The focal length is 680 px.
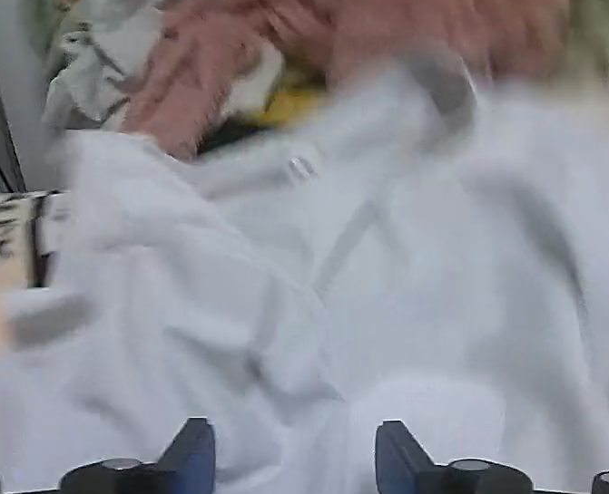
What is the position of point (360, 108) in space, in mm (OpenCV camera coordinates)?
(25, -61, 292)

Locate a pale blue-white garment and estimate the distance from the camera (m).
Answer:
(433, 259), 0.224 m

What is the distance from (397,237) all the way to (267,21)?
69.2cm

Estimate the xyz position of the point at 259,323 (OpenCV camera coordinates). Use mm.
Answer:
(-12, 21, 184)

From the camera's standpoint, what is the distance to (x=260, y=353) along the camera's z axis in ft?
0.580

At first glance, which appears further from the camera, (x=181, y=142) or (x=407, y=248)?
(x=181, y=142)

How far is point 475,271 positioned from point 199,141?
66.0cm

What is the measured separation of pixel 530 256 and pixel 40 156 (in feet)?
3.839

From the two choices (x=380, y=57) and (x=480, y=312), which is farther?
(x=380, y=57)

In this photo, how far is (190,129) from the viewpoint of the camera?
0.835 metres

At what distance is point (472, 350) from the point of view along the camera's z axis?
0.199 meters

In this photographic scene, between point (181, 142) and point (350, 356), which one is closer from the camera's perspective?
point (350, 356)

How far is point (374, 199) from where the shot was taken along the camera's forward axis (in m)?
0.248

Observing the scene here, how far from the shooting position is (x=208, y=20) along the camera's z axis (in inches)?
33.27

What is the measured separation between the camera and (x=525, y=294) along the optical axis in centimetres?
20.8

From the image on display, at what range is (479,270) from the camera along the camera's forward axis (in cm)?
21.9

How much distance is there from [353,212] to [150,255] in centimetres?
7.8

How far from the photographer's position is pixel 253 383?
174 millimetres
